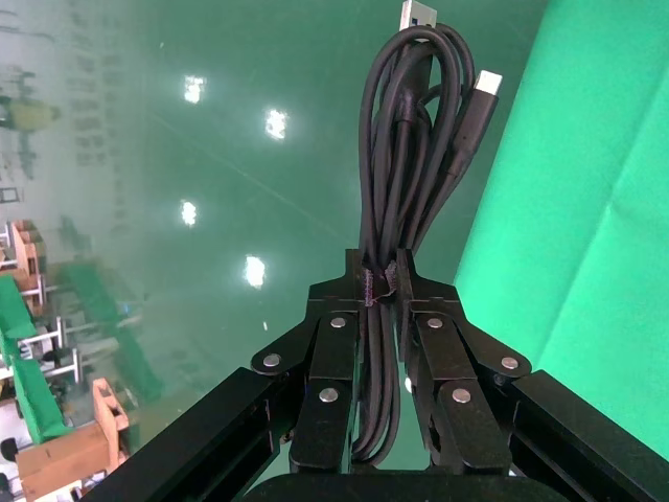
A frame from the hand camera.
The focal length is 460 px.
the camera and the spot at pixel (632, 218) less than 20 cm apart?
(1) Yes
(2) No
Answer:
(2)
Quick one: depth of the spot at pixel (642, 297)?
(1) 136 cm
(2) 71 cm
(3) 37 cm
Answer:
(3)
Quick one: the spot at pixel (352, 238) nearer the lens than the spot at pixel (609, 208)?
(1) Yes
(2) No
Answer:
(2)
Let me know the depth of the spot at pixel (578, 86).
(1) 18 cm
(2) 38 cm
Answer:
(2)
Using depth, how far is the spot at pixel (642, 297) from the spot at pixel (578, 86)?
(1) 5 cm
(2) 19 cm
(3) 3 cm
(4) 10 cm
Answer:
(2)
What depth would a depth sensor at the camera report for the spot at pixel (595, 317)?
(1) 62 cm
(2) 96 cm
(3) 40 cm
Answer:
(3)
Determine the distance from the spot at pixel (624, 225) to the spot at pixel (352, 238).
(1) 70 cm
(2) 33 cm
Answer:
(2)
